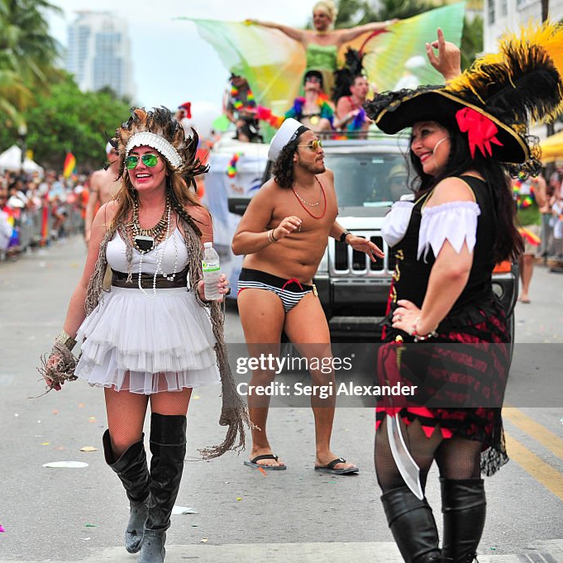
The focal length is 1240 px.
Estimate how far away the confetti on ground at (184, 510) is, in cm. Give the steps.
Endpoints: (172, 510), (197, 511)
Real size ≈ 12.6 cm
Size in the image = sqrt((197 - 172)^2 + (511 - 510)^2) = 25 px
Depth = focal length * real size / size in the image = 1240 * 12.6 / 25 = 625.0 cm
